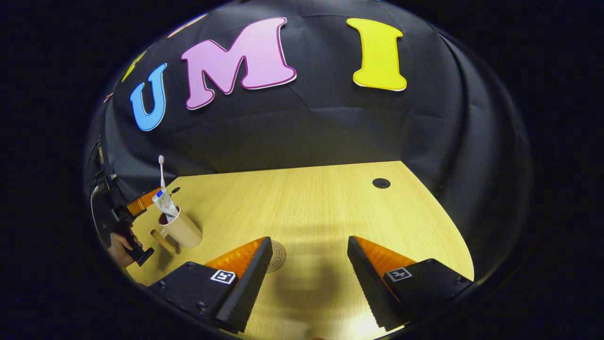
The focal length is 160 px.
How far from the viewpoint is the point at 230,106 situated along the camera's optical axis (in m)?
0.377

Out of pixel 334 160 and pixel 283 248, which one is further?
pixel 334 160

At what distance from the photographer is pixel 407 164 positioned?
19.01 inches

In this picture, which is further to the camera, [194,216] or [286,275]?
[194,216]

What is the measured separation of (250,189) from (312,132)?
28.3 cm

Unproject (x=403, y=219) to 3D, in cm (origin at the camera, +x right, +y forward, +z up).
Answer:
(22.4, 27.1, -11.4)

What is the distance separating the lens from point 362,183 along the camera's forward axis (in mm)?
416

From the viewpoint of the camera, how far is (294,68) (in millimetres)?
308

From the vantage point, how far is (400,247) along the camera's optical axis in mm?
213

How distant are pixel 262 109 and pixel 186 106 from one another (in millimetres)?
282

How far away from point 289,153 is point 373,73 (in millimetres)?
398

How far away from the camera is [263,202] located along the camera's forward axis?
0.404m

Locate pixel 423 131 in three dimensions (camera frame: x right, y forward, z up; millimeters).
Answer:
(414, 380, 168)

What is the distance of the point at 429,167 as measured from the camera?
0.436 meters

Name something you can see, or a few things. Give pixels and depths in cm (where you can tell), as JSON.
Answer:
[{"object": "toothbrush", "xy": [162, 172]}, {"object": "beige handled cup", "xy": [181, 230], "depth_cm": 23.7}, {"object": "desktop", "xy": [321, 203], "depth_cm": 37.2}, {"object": "coaster", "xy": [276, 255], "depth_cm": 25.0}, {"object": "white toothpaste tube", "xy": [165, 202]}]

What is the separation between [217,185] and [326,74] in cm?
56.5

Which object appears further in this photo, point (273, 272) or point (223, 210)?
point (223, 210)

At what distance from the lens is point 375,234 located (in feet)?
0.846
